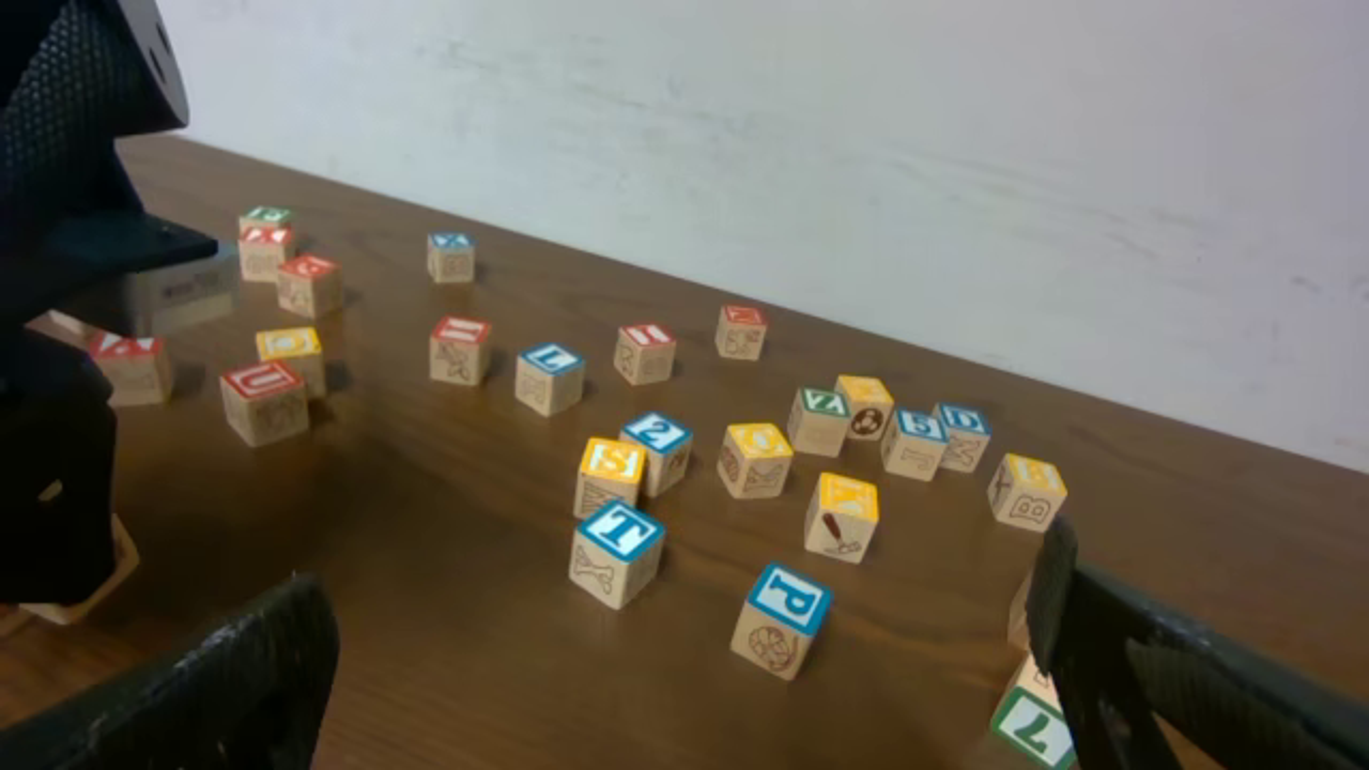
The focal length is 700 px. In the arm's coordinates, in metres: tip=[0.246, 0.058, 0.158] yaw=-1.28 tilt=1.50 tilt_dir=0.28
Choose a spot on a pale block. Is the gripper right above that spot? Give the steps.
Pale block: pixel (754, 456)
Where the gripper would land: below the picture
Error right in the picture ~ 0.061 m
Error up in the picture ~ 0.243 m
Picture right, in the arm's axes = (cos(yaw), sin(yaw)) = (cos(-1.28), sin(-1.28)) = (0.287, -0.958)
Picture up, in the arm's axes = (-sin(yaw), cos(yaw)) = (0.958, 0.287)
Move = error right * picture right + error up * picture up = 0.061 * (0.287, -0.958) + 0.243 * (0.958, 0.287) = (0.250, 0.011) m
New position = tip + move = (0.246, 0.058) + (0.250, 0.011) = (0.496, 0.069) m
Distance to move = sqrt(0.250**2 + 0.011**2) = 0.250 m
Lined up (within 0.02 m)? 0.250 >= 0.02, so no
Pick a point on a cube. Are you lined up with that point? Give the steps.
Cube: pixel (653, 430)
Where the gripper would land: below the picture
Error right in the picture ~ 0.005 m
Error up in the picture ~ 0.248 m
Picture right, in the arm's axes = (cos(yaw), sin(yaw)) = (cos(-1.28), sin(-1.28)) = (0.287, -0.958)
Picture up, in the arm's axes = (-sin(yaw), cos(yaw)) = (0.958, 0.287)
Move = error right * picture right + error up * picture up = 0.005 * (0.287, -0.958) + 0.248 * (0.958, 0.287) = (0.239, 0.066) m
New position = tip + move = (0.246, 0.058) + (0.239, 0.066) = (0.485, 0.124) m
Distance to move = sqrt(0.239**2 + 0.066**2) = 0.248 m
Lined up (within 0.02 m)? 0.248 >= 0.02, so no
